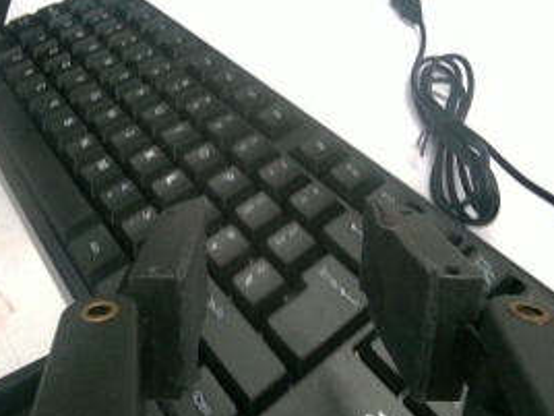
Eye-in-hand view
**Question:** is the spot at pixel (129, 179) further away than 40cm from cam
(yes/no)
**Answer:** No.

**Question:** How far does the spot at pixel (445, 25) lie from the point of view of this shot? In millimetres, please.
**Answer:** ~298mm.

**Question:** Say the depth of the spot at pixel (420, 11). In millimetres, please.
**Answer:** ~296mm.

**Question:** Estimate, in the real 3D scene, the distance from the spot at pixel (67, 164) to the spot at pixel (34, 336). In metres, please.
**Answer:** ~0.08m.

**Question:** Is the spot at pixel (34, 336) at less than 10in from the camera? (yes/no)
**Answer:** Yes.

